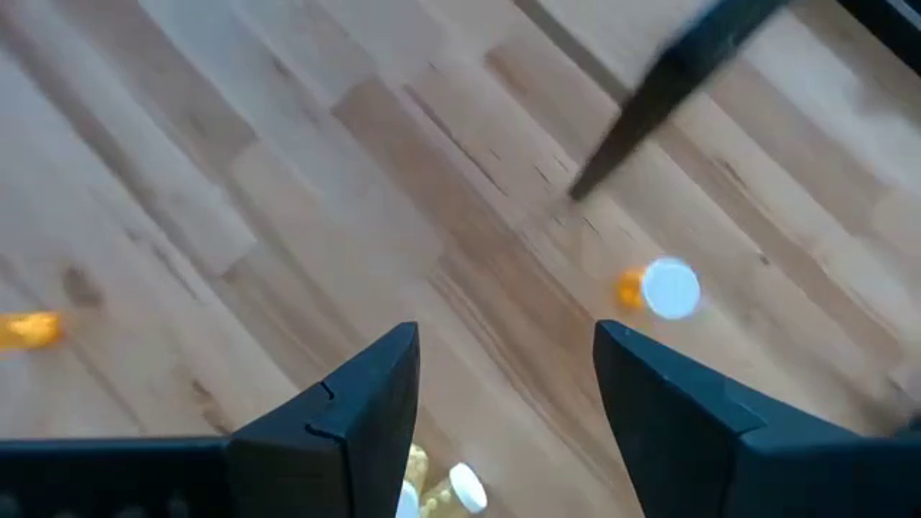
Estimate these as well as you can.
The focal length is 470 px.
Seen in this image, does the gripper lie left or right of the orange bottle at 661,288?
Left

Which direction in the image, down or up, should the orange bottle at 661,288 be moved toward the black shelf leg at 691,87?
Up

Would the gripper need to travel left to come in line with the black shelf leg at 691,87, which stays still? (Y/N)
N

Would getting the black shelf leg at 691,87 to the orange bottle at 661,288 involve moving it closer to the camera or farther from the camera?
Farther

